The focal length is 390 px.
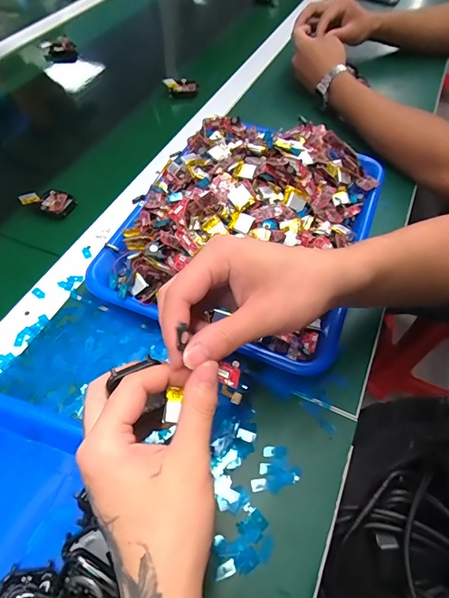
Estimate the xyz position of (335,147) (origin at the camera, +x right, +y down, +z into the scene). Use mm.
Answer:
(140, -190, 485)

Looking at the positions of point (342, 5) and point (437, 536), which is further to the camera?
point (342, 5)

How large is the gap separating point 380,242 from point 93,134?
1.219 m

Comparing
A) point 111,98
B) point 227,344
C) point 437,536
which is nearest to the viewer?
point 227,344

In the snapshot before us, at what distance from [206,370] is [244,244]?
3.21 inches

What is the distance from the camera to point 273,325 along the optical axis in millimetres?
240

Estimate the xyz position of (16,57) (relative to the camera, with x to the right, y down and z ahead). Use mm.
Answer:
(-602, -697, 1117)

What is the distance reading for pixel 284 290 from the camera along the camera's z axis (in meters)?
0.242

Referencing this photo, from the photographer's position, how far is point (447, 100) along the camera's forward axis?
5.924 ft

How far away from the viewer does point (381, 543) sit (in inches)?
12.88

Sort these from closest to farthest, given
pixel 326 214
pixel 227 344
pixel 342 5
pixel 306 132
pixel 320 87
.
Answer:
pixel 227 344
pixel 326 214
pixel 306 132
pixel 320 87
pixel 342 5

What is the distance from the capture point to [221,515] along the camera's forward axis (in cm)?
29.5

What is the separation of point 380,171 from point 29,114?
1146 millimetres

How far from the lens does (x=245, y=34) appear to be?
1.050 m

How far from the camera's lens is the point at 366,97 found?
21.69 inches

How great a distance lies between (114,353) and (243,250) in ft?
0.608

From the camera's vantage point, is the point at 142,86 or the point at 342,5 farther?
the point at 142,86

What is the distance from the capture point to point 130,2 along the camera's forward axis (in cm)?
109.2

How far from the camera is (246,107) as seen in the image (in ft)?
2.309

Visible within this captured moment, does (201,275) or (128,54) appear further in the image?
(128,54)

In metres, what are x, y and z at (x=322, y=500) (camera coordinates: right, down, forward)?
(0.076, 0.156, 0.303)

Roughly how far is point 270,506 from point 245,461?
0.037m

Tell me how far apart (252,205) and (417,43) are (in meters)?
0.590
